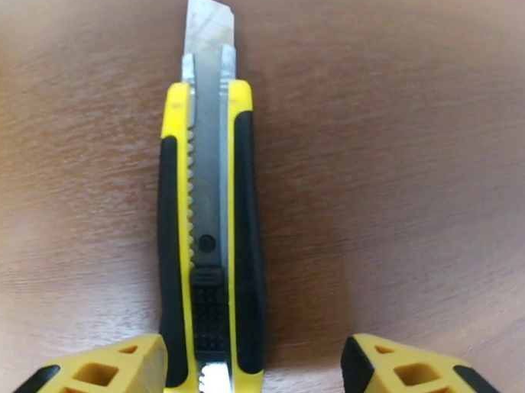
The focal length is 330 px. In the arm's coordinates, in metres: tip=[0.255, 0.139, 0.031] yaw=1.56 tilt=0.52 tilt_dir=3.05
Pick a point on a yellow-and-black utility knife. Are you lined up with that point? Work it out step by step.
Yellow-and-black utility knife: at (209, 239)
Going straight down, the gripper lands at: (268, 341)
Offset right in the picture ≈ -0.017 m
Offset up in the picture ≈ 0.033 m
Picture right, in the arm's axes = (cos(yaw), sin(yaw)) = (cos(1.56), sin(1.56)) = (0.011, 1.000)
Picture up, in the arm's axes = (-sin(yaw), cos(yaw)) = (-1.000, 0.011)
Move = offset right · picture right + offset up · picture up = -0.017 · (0.011, 1.000) + 0.033 · (-1.000, 0.011) = (-0.033, -0.017) m
New position = tip + move = (0.255, 0.139) + (-0.033, -0.017) = (0.222, 0.122) m
Length of the move = √((-0.033)² + (-0.017)²) = 0.037 m
Lined up (within 0.02 m)? 0.037 ≥ 0.02, so no
